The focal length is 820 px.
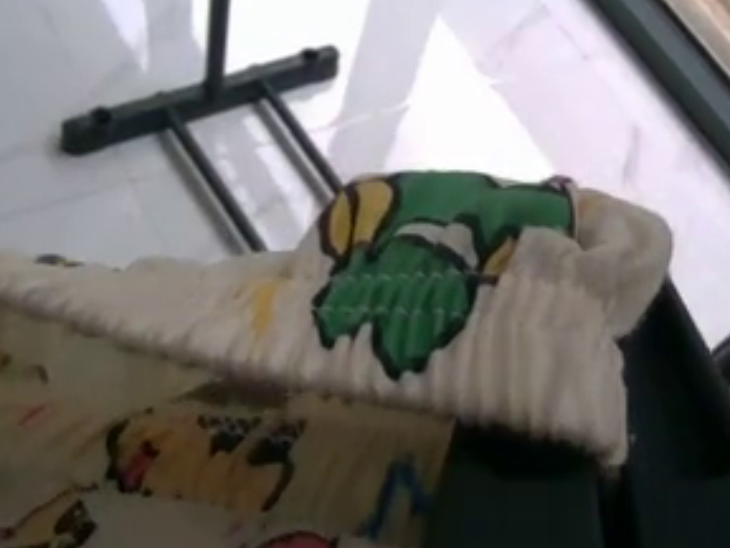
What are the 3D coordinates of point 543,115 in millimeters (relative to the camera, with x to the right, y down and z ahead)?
(299, -264, 1333)

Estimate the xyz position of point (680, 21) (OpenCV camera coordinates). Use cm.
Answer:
(56.2, -45.1, 137.9)

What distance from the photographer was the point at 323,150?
3.951 feet

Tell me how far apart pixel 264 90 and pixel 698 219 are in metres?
0.720

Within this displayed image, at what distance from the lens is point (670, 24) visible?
4.594 ft

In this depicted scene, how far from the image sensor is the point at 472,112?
1.302m

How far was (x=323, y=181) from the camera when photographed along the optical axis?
116.9 cm

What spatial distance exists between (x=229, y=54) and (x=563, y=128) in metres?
0.540

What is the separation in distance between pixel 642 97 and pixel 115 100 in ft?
2.835

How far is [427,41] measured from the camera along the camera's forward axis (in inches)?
53.36

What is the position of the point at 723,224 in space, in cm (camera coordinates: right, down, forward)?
(60.2, -8.2, 130.1)

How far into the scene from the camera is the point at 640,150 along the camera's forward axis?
1.342 meters

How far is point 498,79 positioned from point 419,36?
14.9cm

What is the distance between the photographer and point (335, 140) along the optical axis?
3.986 ft

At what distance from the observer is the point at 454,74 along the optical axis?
1333 mm

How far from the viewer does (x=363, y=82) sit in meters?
1.280
